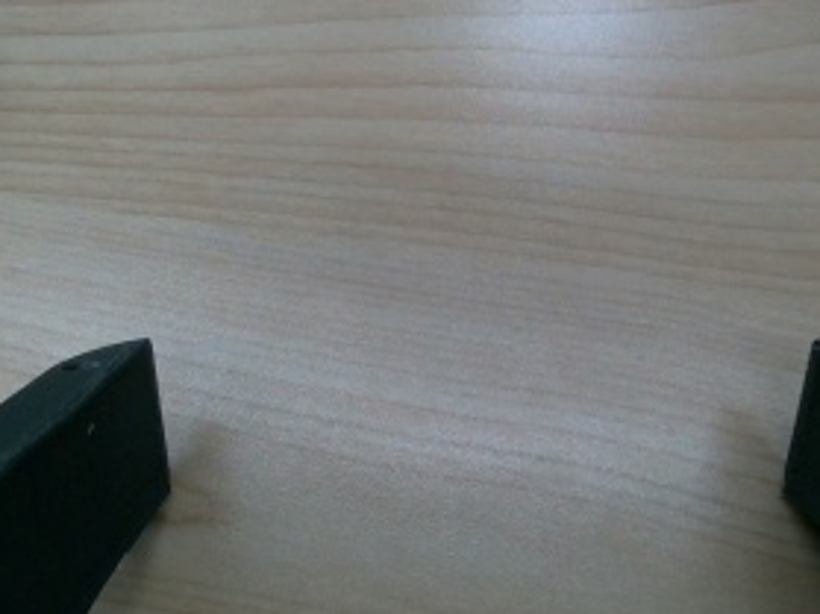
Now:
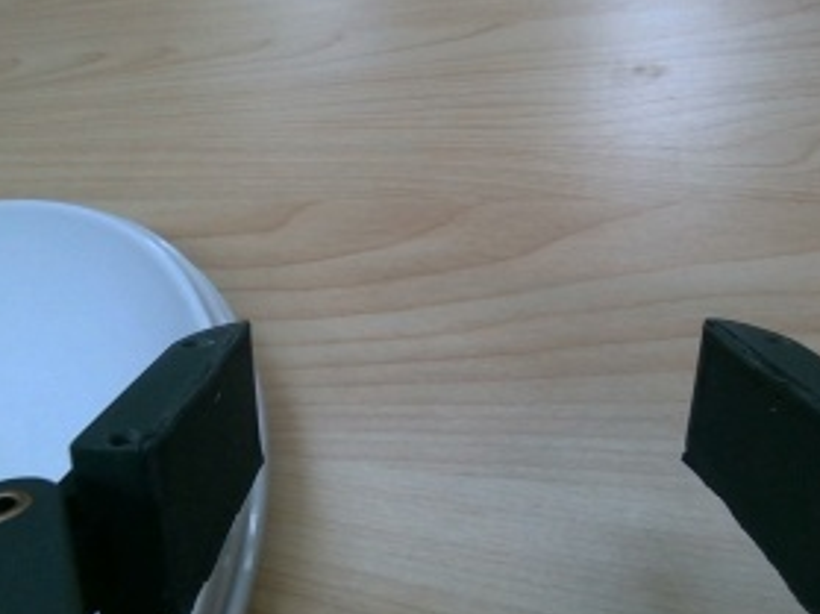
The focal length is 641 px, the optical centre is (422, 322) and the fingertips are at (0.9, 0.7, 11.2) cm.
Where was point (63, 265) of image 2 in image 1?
out of view
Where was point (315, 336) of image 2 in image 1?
out of view
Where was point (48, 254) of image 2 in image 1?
out of view
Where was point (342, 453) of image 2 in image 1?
out of view
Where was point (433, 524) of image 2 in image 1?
[79, 261]
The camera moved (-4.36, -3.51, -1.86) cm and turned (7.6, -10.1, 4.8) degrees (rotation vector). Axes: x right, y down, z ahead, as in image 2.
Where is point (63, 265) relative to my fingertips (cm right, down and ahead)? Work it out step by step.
In image 1: out of view, so can't triangulate
Depth ≈ 19.3 cm
Right of the camera = (x − centre x) × depth ÷ focal length = (63 − 422) × 19.3 ÷ 641 = -10.8 cm
Down from the camera = (y − centre y) × depth ÷ focal length = (265 − 322) × 19.3 ÷ 641 = -1.7 cm
From the fingertips = (right, down, depth) − fingertips = (-10.8, -1.7, 19.3) − (0.9, 0.7, 11.2) = (-11.7, -2.4, 8.1) cm
Would closing now pinch that exact spot? no
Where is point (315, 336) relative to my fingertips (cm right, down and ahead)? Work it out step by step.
In image 1: out of view, so can't triangulate
Depth ≈ 17.6 cm
Right of the camera = (x − centre x) × depth ÷ focal length = (315 − 422) × 17.6 ÷ 641 = -2.9 cm
Down from the camera = (y − centre y) × depth ÷ focal length = (336 − 322) × 17.6 ÷ 641 = 0.4 cm
From the fingertips = (right, down, depth) − fingertips = (-2.9, 0.4, 17.6) − (0.9, 0.7, 11.2) = (-3.8, -0.3, 6.4) cm
Would closing now pinch that exact spot? no
